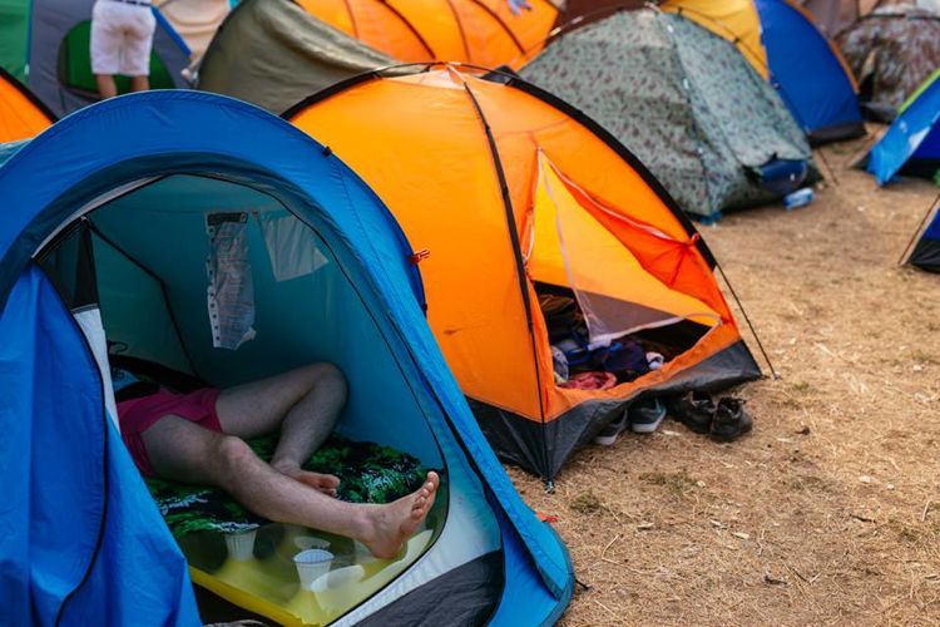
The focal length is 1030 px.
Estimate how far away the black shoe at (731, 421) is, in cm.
407.4
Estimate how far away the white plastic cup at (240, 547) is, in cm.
295.3
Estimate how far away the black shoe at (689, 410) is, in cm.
414.5
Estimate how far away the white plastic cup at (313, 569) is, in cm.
289.8
